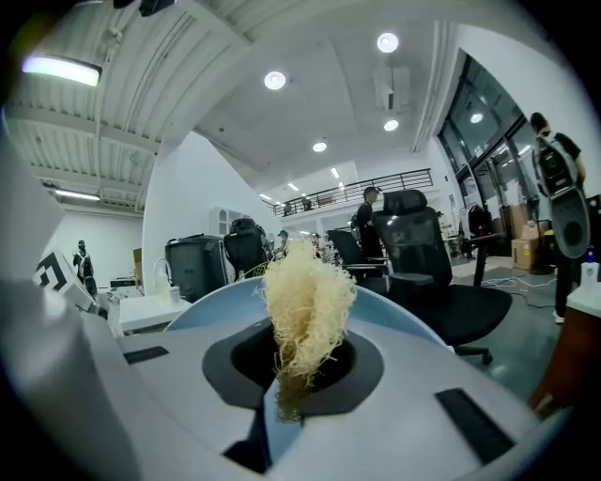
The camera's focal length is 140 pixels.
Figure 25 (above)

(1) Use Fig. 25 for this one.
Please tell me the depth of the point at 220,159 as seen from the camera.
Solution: ~2.96 m
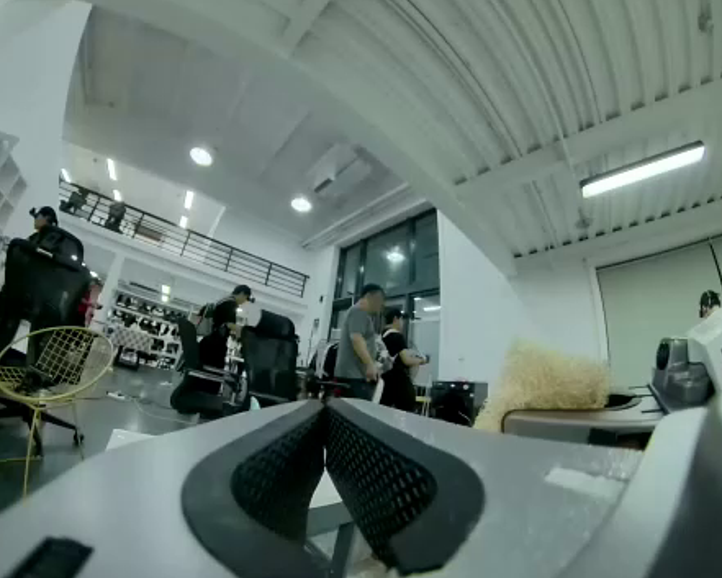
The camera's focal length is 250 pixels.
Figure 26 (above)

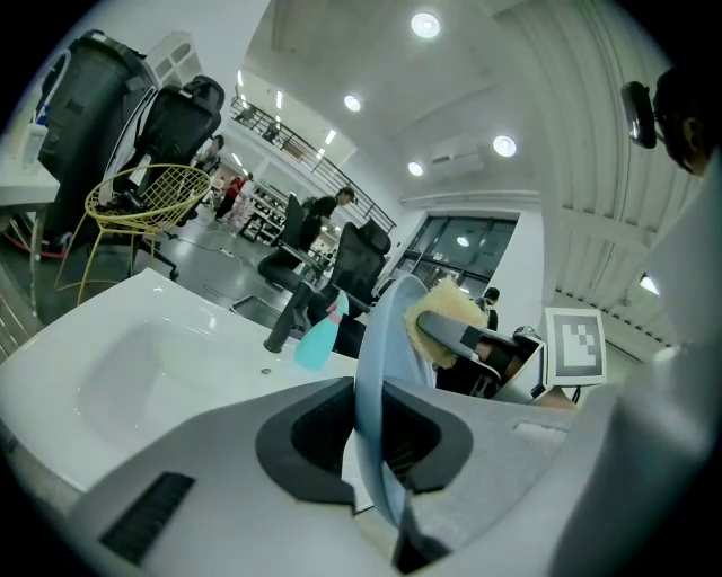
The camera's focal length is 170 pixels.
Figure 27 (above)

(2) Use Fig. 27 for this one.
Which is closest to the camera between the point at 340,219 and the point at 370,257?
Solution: the point at 370,257
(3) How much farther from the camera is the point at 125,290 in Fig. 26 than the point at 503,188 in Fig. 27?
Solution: 0.78 m
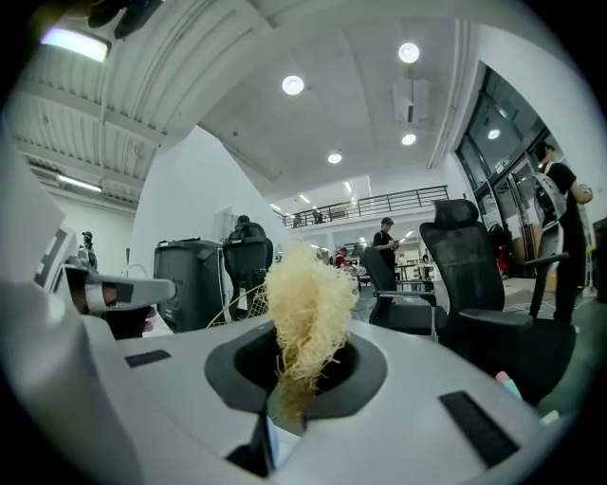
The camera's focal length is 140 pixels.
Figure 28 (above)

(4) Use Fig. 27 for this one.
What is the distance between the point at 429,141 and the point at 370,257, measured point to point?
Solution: ~5.15 m
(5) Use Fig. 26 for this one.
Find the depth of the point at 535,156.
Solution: ~1.68 m
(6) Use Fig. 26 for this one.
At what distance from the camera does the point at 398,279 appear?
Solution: ~5.28 m
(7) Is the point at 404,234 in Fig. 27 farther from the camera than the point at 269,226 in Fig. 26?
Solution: no
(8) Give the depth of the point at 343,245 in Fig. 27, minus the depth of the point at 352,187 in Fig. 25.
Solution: -4.51 m
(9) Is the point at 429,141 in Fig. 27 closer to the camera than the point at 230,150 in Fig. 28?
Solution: yes
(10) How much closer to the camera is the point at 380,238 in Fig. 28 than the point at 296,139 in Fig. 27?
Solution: 1.93 m
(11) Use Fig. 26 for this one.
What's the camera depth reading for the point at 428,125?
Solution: ~1.67 m
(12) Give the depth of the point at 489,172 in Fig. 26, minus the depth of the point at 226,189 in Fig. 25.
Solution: -1.11 m
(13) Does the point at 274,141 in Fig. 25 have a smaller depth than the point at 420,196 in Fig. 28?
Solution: no
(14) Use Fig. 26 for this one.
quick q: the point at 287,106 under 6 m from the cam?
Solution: yes
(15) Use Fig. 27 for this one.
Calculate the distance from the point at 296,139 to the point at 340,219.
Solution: ~3.09 m
